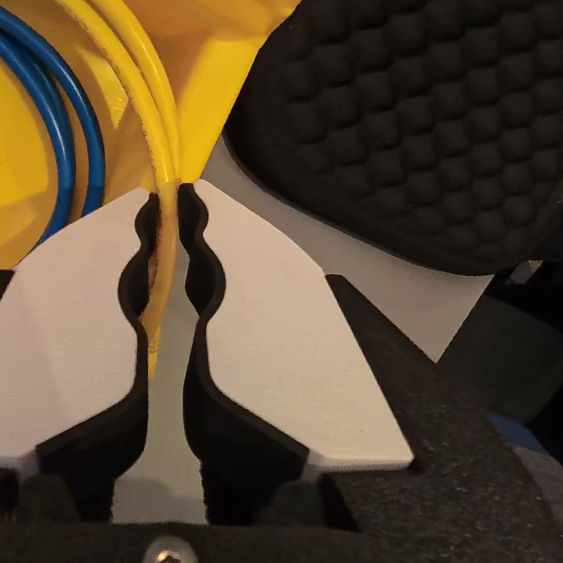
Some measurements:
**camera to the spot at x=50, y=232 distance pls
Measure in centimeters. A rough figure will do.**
16

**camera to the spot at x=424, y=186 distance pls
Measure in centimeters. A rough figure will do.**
23

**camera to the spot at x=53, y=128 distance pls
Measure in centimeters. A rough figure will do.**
15

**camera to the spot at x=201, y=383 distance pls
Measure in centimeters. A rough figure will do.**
7

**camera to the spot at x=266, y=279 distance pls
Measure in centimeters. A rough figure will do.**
10

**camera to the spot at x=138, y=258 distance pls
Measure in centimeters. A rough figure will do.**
10

